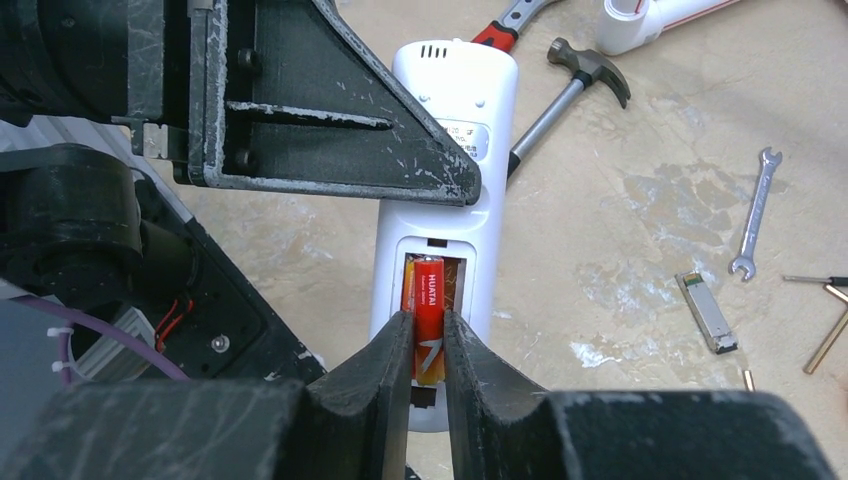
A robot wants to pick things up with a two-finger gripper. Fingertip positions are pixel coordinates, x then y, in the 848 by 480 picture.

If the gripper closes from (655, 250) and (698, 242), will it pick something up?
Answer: No

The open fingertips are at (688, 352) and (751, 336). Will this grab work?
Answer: Yes

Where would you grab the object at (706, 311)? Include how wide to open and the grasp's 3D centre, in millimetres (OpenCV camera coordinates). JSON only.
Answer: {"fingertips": [[684, 321], [727, 310]], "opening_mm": 30, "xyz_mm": [189, 48, 297]}

